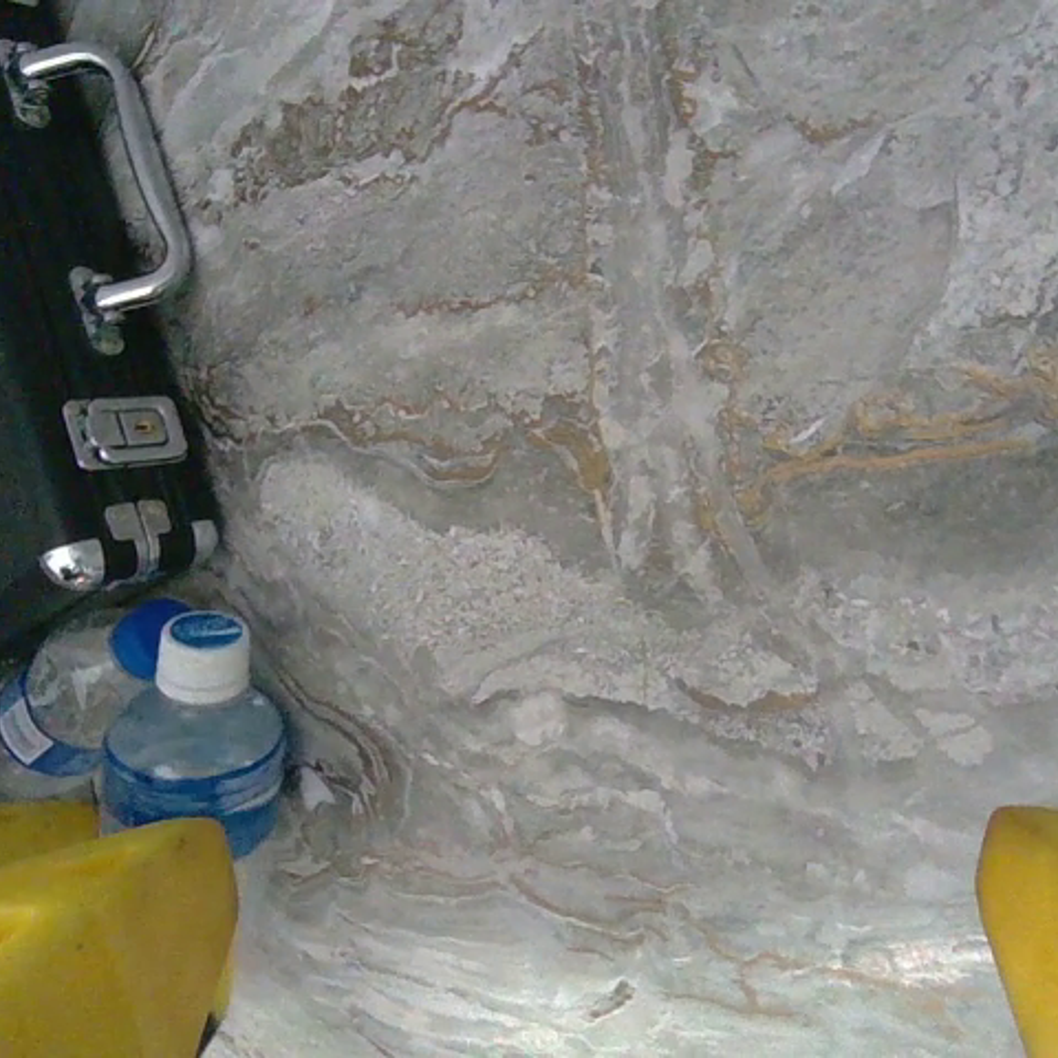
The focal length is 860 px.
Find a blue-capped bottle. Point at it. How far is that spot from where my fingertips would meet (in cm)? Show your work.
Where the fingertips would meet: at (607, 855), depth ≈ 9.3 cm
Blue-capped bottle: at (195, 748), depth ≈ 30.5 cm
Forward = object depth - fingertip depth = 30.5 - 9.3 = 21.2 cm
Right of the fingertips ≈ -14.5 cm
Down from the fingertips ≈ 4.2 cm
Total distance = sqrt(forward^2 + right^2 + down^2) = sqrt(21.2^2 + (-14.5)^2 + 4.2^2) = 26.0 cm
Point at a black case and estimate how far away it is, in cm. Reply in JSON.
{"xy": [49, 483], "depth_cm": 30.3}
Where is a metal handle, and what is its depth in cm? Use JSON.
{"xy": [29, 67], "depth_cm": 32.5}
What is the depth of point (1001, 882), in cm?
9.0
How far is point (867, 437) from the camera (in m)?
0.192
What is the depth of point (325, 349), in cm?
29.6
